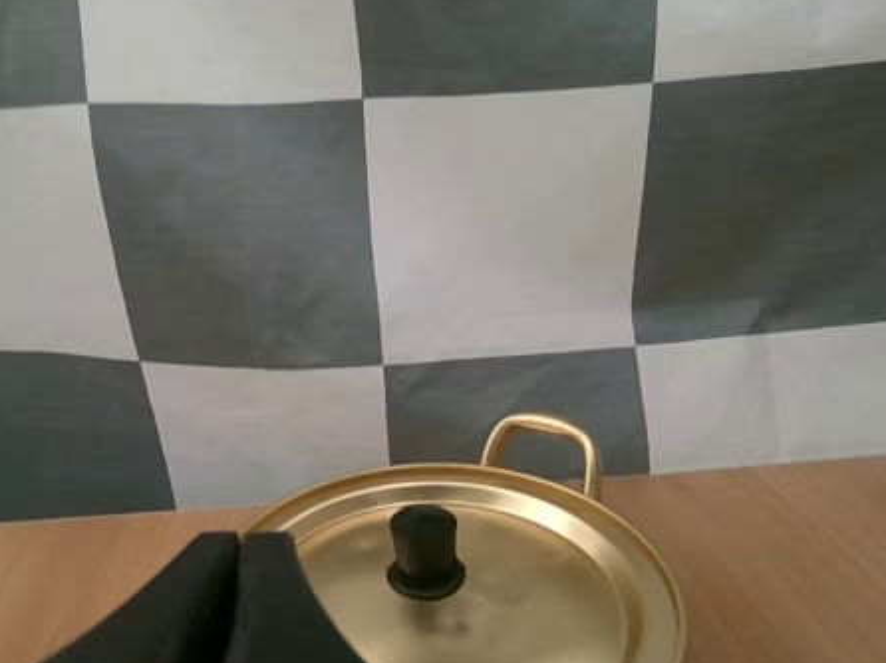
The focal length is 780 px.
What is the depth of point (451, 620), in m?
0.26
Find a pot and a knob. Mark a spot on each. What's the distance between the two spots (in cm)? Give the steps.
Pot: pixel (531, 648), depth: about 24.7 cm
Knob: pixel (428, 552), depth: about 26.5 cm
Gap across the image: about 4.1 cm
Depth gap = 26.5 - 24.7 = 1.8 cm
Total distance = sqrt(gap across the image^2 + depth gap^2) = sqrt(4.1^2 + 1.8^2) = 4.5 cm
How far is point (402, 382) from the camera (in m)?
0.47
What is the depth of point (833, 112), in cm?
41.1
